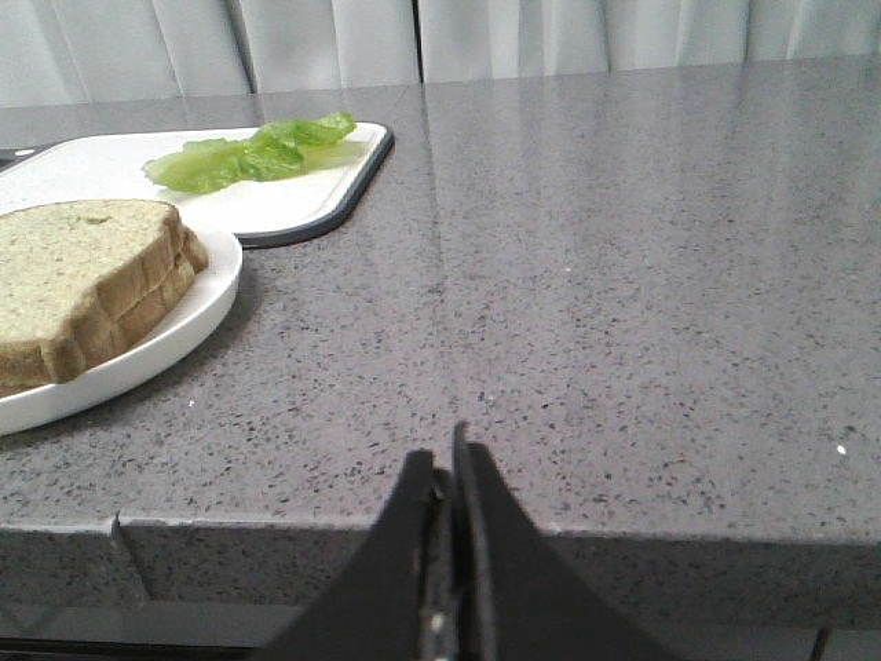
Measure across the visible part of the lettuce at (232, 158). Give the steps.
Actual size ≈ 13.8 cm
Endpoints: (147, 174), (342, 138)
Size in pixels = √((342 − 147)² + (174 − 138)²) = 198 px
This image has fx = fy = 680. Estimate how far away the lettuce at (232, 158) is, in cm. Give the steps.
Depth = focal length × actual size / size in pixels = 680 × 13.8 / 198 = 47.4 cm
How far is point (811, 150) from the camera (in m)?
0.454
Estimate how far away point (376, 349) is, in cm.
28.4
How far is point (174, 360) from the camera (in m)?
0.275
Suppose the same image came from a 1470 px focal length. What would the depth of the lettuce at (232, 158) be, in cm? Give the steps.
Depth = focal length × actual size / size in pixels = 1470 × 13.8 / 198 = 102.5 cm
